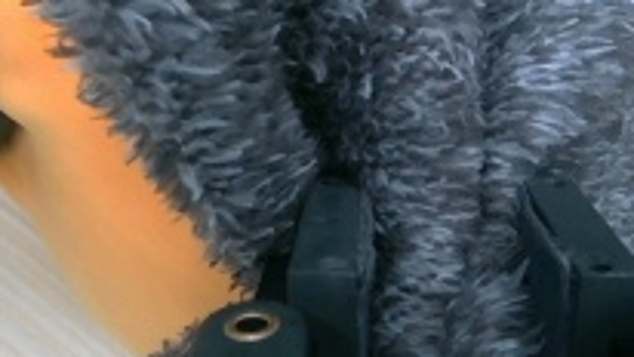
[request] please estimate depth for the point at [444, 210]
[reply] 0.094 m
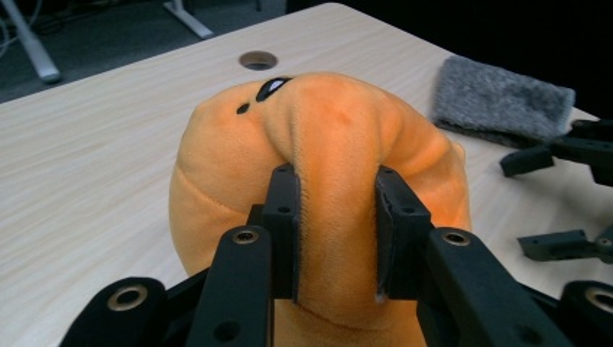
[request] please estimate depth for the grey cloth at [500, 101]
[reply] 0.347 m
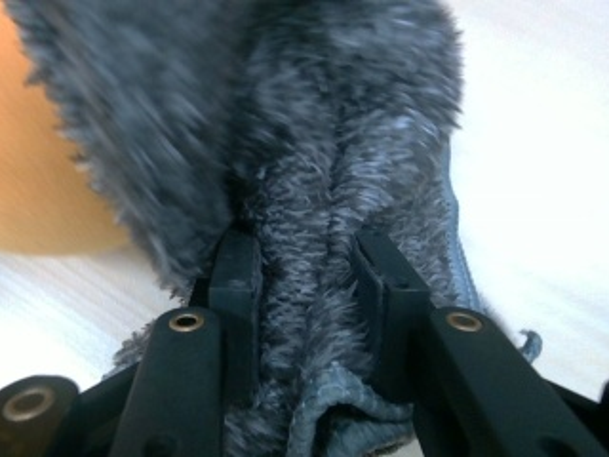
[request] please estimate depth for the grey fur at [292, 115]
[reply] 0.096 m
